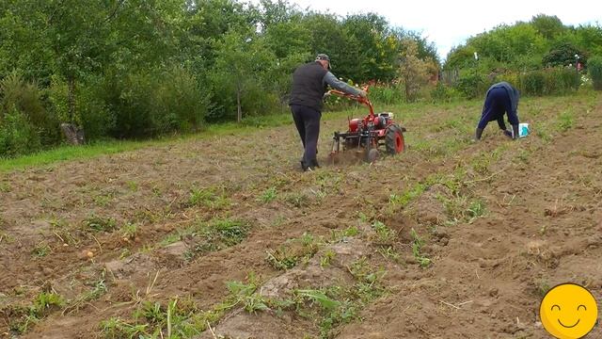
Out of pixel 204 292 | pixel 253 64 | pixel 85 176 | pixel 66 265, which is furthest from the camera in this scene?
pixel 253 64

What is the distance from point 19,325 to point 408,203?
358 cm

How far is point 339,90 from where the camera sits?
9.45 metres

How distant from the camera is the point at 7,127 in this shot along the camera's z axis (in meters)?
12.9

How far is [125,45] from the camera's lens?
14.5 metres

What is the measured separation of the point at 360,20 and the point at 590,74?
12636mm

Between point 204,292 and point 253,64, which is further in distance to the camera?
point 253,64

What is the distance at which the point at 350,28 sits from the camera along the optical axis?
1218 inches

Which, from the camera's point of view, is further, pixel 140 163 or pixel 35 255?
pixel 140 163

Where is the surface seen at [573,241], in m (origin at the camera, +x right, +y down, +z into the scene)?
(2.04, 0.54, 4.79)

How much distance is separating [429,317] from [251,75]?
15588 mm

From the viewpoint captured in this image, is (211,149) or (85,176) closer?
(85,176)

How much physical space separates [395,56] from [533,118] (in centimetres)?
1754

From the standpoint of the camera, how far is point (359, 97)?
936cm

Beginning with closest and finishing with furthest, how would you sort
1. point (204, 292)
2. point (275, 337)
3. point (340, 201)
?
point (275, 337) < point (204, 292) < point (340, 201)

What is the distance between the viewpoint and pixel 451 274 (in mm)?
4406

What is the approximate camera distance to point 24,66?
14.1m

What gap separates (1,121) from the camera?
43.6ft

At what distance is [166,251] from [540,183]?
429 centimetres

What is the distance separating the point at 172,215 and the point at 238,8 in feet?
91.5

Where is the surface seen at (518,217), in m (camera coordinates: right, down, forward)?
(1.99, 0.44, 5.83)

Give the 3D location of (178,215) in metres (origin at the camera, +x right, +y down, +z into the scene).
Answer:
(-1.36, 0.51, 7.09)

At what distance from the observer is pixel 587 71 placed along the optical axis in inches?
955
